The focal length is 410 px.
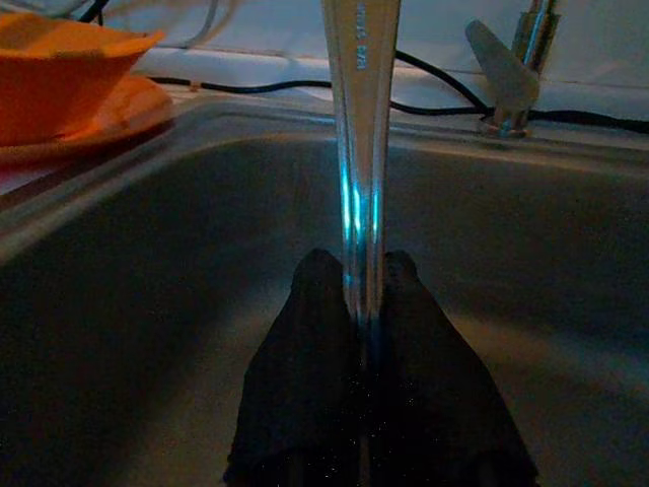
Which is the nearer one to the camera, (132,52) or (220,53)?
(132,52)

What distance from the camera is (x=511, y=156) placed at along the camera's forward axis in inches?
11.95

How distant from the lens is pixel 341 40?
0.080 meters

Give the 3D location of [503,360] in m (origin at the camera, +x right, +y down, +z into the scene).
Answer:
(0.154, 0.102, 0.343)

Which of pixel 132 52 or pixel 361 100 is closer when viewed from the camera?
pixel 361 100

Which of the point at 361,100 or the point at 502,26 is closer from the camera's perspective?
the point at 361,100

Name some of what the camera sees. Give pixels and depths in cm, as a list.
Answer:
- steel utensil handle [359,121]: 8.1 cm

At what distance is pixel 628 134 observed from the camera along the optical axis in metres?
0.339

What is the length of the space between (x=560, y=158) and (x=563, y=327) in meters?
0.141

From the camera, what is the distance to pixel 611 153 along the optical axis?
0.302m

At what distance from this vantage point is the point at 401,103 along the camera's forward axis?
37.8cm

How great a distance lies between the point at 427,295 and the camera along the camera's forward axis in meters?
0.076

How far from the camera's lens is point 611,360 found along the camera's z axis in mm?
328

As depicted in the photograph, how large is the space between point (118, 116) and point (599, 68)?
0.390 m

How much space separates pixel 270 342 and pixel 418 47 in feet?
1.189

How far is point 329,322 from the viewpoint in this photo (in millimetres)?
68

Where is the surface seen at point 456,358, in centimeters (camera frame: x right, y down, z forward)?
(2.1, 1.8, 6.2)

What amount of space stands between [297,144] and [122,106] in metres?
0.134
